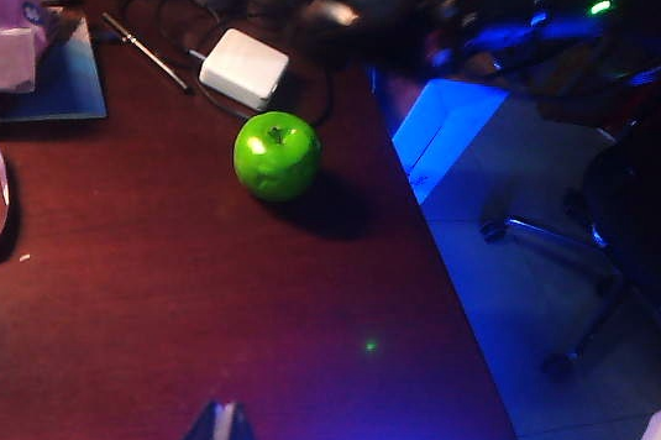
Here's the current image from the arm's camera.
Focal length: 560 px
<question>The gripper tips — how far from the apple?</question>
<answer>0.406 meters.</answer>
